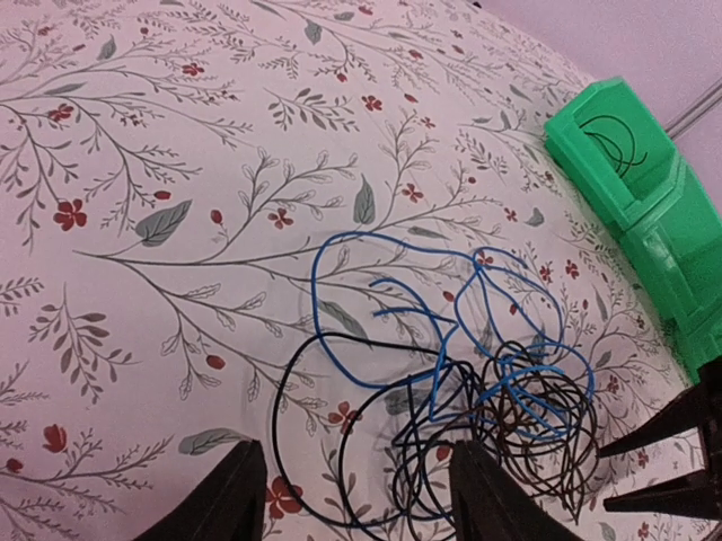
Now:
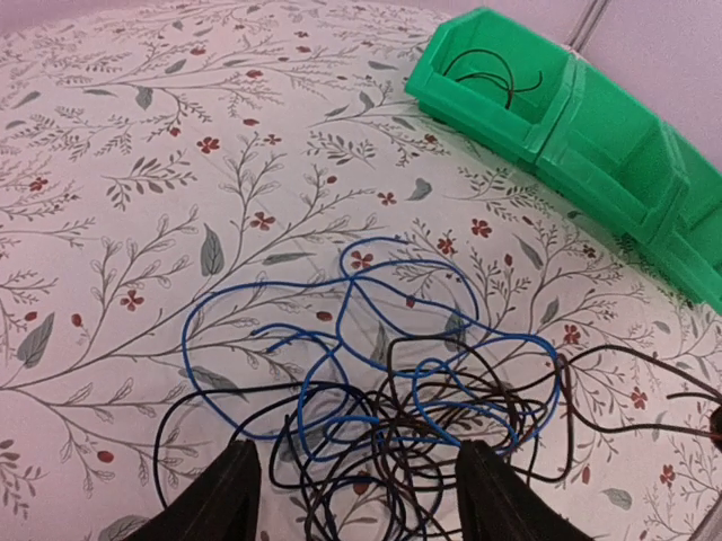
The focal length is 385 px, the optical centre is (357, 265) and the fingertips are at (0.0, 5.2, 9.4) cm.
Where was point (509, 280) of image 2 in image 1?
[582, 321]
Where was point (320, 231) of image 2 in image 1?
[458, 222]
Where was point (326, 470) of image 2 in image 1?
[431, 432]
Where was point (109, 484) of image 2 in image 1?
[212, 390]
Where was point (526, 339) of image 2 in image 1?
[583, 374]
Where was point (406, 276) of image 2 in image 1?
[514, 287]
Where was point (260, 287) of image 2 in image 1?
[402, 251]
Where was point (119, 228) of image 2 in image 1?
[277, 145]
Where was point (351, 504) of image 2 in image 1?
[431, 466]
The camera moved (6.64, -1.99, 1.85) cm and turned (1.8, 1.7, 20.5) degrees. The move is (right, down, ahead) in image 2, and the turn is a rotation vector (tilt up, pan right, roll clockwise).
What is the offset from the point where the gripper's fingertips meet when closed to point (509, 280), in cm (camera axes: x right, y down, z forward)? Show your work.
In image 1: (582, 321)
Lens distortion: too large to triangulate
Depth ≈ 23.6 cm
Right of the camera ≈ 9.8 cm
Down from the camera ≈ 1.0 cm
From the fingertips = (right, down, depth) − fingertips = (9.8, 1.0, 23.6) − (0.0, 5.2, 9.4) = (9.8, -4.2, 14.2) cm
Between the fingers? no
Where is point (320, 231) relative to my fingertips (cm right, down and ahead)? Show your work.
In image 1: (458, 222)
Lens distortion: small
With the camera's turn undone = (458, 222) rotated by (-1.8, -1.7, -20.5) degrees = (427, 204)
Shift in x = 427 − 320 = 107 px
Pixels from centre = 427 − 357 = 70 px
Depth = (focal length × move right − pixels from centre × move ahead) / shift = (385 × 6.64 − 70 × 1.85) / 107 = (2556.4 − 129.5) / 107 = 2426.9 / 107 = 22.7 cm
Right of the camera = (x − centre x) × depth / focal length = (320 − 357) × 22.7 / 385 = -2.2 cm
Down from the camera = (y − centre y) × depth / focal length = (231 − 265) × 22.7 / 385 = -2.0 cm
From the fingertips = (right, down, depth) − fingertips = (-2.2, -2.0, 22.7) − (0.0, 5.2, 9.4) = (-2.2, -7.2, 13.3) cm
Between the fingers? no
